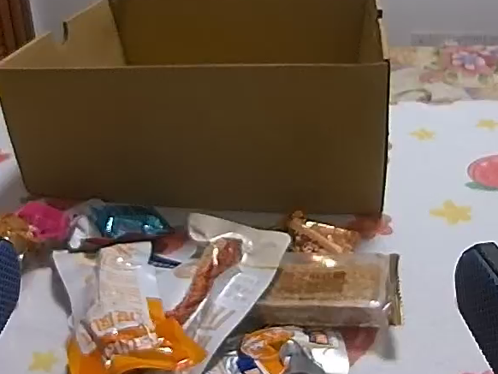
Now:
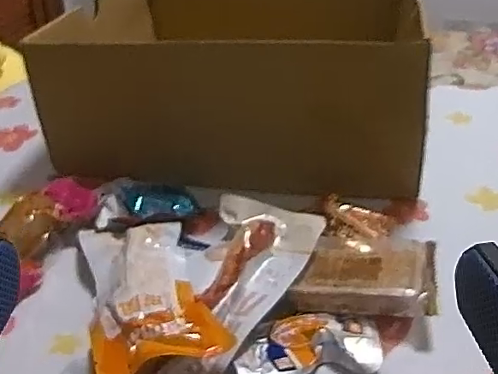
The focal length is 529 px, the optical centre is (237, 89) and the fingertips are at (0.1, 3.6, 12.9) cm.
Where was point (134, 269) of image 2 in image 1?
[107, 287]
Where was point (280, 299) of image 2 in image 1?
[248, 314]
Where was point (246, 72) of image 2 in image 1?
[210, 95]
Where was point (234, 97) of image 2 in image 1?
[199, 120]
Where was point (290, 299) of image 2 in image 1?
[258, 313]
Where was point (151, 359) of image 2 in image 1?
[126, 372]
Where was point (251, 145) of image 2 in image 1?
[218, 165]
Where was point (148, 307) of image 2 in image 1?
[121, 323]
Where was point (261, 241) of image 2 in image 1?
[228, 258]
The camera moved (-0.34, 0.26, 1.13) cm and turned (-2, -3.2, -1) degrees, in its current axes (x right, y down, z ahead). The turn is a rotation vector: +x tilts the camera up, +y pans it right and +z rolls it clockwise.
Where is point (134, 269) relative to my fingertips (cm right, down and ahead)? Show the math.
Same point in image 1: (107, 287)
Lens distortion: too large to triangulate
Estimated depth ≈ 26.9 cm
Right of the camera ≈ -5.5 cm
Down from the camera ≈ 9.7 cm
From the fingertips = (right, down, depth) − fingertips = (-5.5, 9.7, 26.9) − (0.1, 3.6, 12.9) = (-5.6, 6.1, 14.0) cm
Would the fingertips close on that exact spot? no
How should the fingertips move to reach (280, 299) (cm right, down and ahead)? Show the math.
Same point in image 1: (248, 314)
Lens distortion: too large to triangulate
Estimated depth ≈ 26.4 cm
Right of the camera ≈ 2.3 cm
Down from the camera ≈ 11.2 cm
From the fingertips = (right, down, depth) − fingertips = (2.3, 11.2, 26.4) − (0.1, 3.6, 12.9) = (2.2, 7.6, 13.5) cm
Would the fingertips close on that exact spot? no
